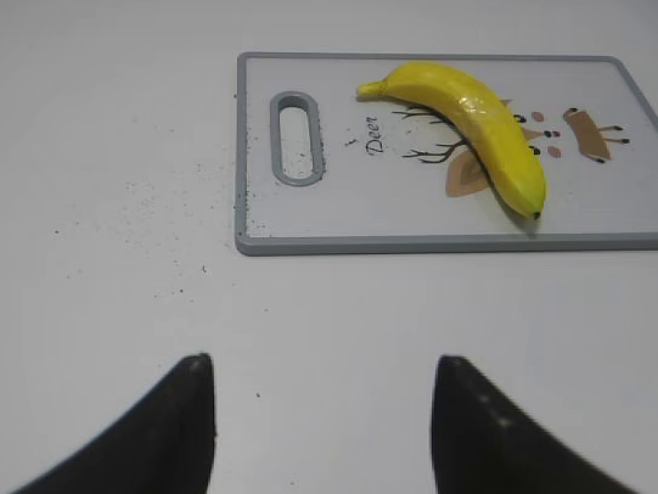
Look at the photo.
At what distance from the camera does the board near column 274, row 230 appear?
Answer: About 16.5 inches.
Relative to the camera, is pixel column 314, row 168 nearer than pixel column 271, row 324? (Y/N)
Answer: N.
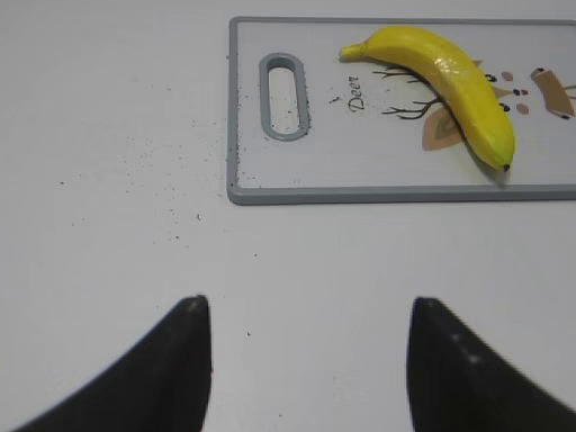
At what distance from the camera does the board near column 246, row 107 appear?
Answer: About 18.4 inches.
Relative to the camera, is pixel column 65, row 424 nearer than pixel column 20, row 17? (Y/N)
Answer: Y.
